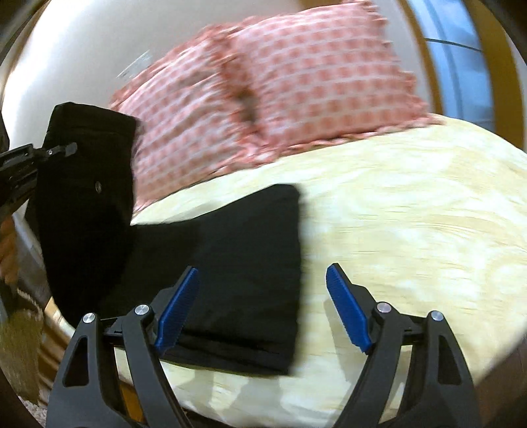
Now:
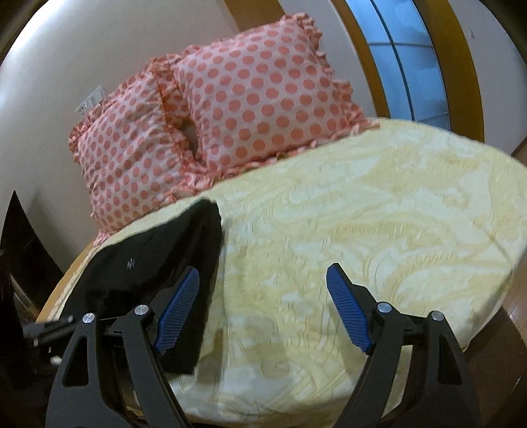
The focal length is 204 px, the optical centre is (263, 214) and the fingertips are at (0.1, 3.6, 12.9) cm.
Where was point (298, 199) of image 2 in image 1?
[382, 185]
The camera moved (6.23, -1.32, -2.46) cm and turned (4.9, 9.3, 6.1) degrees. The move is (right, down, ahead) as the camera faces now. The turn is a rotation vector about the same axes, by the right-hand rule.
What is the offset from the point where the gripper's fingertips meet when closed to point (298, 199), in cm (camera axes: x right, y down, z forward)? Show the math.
Same point in image 1: (382, 185)
Lens distortion: too large to triangulate
Depth ≈ 26.6 cm
Right of the camera = (x − centre x) × depth ÷ focal length = (298 − 263) × 26.6 ÷ 204 = 4.6 cm
Down from the camera = (y − centre y) × depth ÷ focal length = (199 − 214) × 26.6 ÷ 204 = -2.0 cm
Offset = (right, down, depth) − fingertips = (4.6, -2.0, 26.6) − (0.1, 3.6, 12.9) = (4.5, -5.6, 13.7) cm
Between the fingers? no
